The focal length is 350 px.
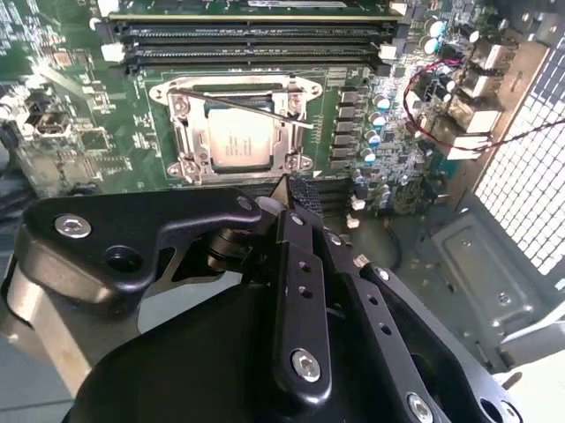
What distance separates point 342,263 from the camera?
0.363 ft

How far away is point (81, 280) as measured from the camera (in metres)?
0.063

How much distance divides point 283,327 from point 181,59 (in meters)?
0.170

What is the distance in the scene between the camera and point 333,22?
186 millimetres

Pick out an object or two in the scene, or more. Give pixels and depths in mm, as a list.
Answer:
- thin locking lever (256, 111): 212 mm
- cpu (240, 140): 224 mm

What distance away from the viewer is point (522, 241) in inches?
8.29

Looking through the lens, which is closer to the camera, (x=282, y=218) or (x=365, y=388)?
(x=365, y=388)

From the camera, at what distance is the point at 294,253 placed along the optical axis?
0.096 meters

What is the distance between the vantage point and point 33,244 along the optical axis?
63 millimetres

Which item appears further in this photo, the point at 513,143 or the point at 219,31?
the point at 513,143

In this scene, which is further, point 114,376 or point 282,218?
point 282,218

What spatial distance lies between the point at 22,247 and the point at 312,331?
0.058m

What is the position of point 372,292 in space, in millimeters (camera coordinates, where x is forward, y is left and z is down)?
(96, -25, 23)

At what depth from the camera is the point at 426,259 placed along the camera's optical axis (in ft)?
0.866

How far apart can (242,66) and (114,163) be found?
0.355 feet

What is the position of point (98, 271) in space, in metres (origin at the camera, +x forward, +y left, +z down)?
(0.064, 0.034, 0.011)

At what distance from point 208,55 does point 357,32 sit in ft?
0.274

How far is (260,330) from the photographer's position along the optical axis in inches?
2.95
